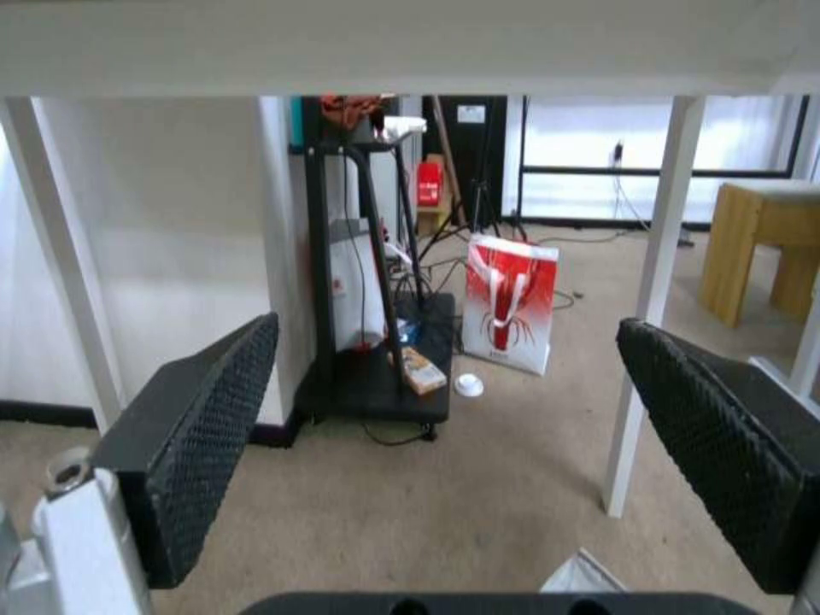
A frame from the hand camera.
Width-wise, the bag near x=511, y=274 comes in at 0.28 m.
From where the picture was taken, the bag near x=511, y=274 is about 1.31 m away.
